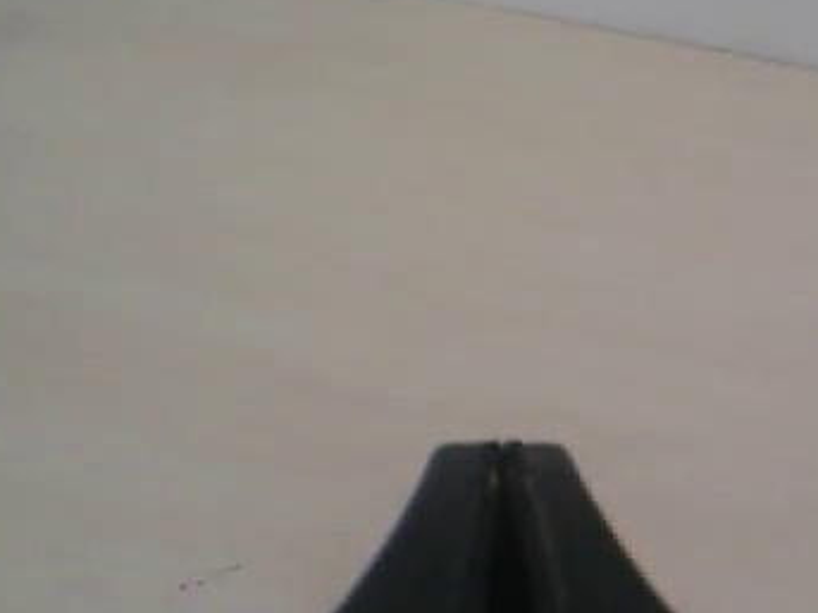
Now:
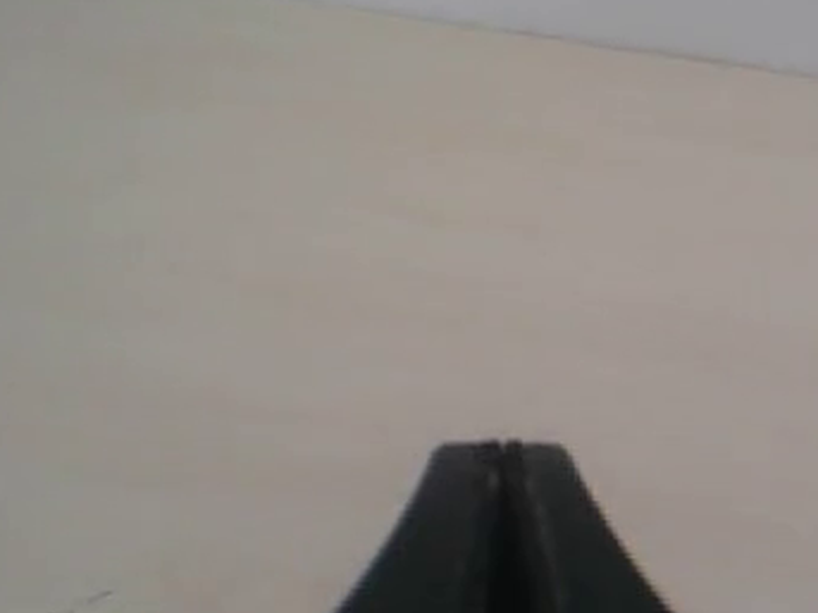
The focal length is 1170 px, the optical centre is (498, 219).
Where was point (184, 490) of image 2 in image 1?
[308, 474]
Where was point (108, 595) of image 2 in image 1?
[235, 569]
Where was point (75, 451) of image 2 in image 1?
[206, 429]
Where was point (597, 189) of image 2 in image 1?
[714, 202]
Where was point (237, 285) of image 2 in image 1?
[360, 276]
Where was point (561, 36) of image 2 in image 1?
[682, 44]
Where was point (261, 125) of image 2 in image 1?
[386, 119]
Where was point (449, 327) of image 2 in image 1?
[564, 333]
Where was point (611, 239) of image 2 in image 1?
[727, 254]
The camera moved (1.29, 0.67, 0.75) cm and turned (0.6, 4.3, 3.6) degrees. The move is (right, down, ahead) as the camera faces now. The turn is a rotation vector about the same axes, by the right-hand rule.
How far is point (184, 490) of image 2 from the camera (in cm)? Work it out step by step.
In image 1: (308, 474)
Lens distortion: small
With the camera's turn undone = (308, 474) rotated by (-0.6, -4.3, -3.6) degrees = (233, 505)
Shift in x = 233 - 184 = 49 px
Pixels from centre = 233 - 498 = -265 px
Depth = (focal length · move right - pixels from centre · move ahead) / shift = (1170 · 1.29 - (-265) · 0.75) / 49 = (1509.3 - (-198.75)) / 49 = 1708.05 / 49 = 34.9 cm
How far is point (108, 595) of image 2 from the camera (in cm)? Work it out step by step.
In image 1: (235, 569)
Lens distortion: small
With the camera's turn undone = (235, 569) rotated by (-0.6, -4.3, -3.6) degrees = (164, 608)
Shift in x = 164 - 108 = 56 px
Pixels from centre = 164 - 498 = -334 px
Depth = (focal length · move right - pixels from centre · move ahead) / shift = (1170 · 1.29 - (-334) · 0.75) / 56 = (1509.3 - (-250.5)) / 56 = 1759.8 / 56 = 31.4 cm
